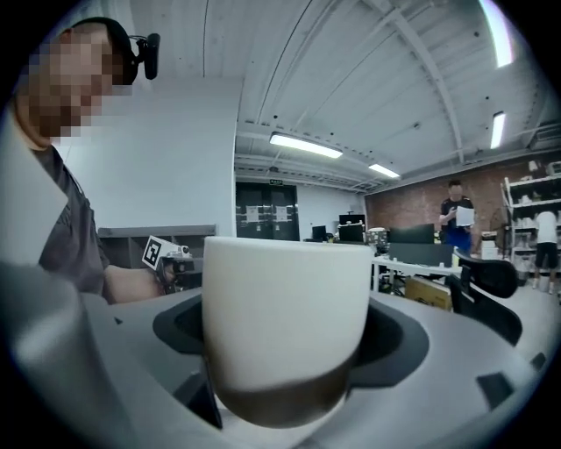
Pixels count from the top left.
Operator: Which lies at the greater depth: pixel (188,117) or pixel (401,170)?
Robot: pixel (401,170)
Operator: is pixel (293,144) more distant from the lens than pixel (378,174)
Write 1 for yes and 0 for no.
Robot: 0
Operator: Compute the depth of pixel (292,187) in camera coordinates.
Robot: 4.21 meters
Operator: Is the camera more than 2.4 meters away from pixel (304,211)? Write 1 for yes and 0 for no.
Robot: 1
Operator: Can you tell how far pixel (299,211) is from the camera?
Robot: 4.18 meters
Operator: Distance from pixel (299,211) to pixel (292,187)?
Robot: 0.84 meters
